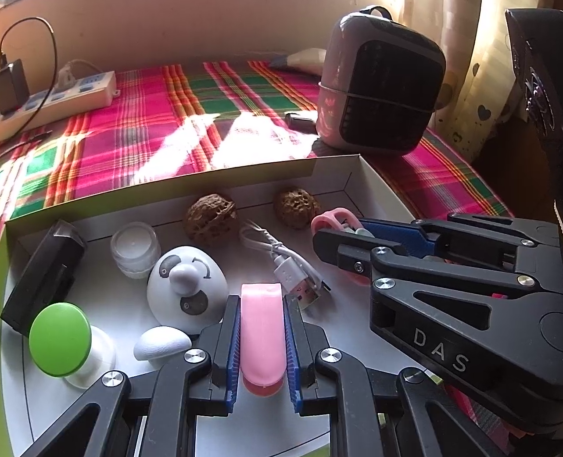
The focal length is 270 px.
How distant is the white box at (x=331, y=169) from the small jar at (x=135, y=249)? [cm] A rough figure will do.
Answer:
Around 13 cm, point to point.
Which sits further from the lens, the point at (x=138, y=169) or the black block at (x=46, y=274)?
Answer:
My answer is the point at (x=138, y=169).
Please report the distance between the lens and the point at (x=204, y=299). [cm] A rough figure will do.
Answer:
It's about 11 cm away.
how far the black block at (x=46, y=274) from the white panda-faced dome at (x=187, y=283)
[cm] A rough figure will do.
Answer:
Around 7 cm, point to point.
